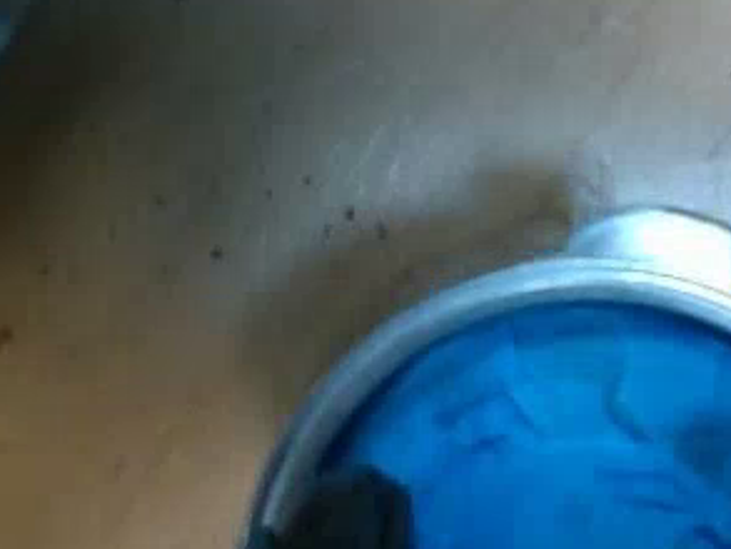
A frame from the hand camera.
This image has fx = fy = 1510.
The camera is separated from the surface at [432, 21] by 16.3 centimeters.
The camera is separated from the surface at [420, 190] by 16.5 centimeters.
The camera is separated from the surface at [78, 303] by 16.5 centimeters.
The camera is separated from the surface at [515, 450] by 11.4 centimeters.
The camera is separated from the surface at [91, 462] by 16.7 centimeters.
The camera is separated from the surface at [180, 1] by 16.3 centimeters.
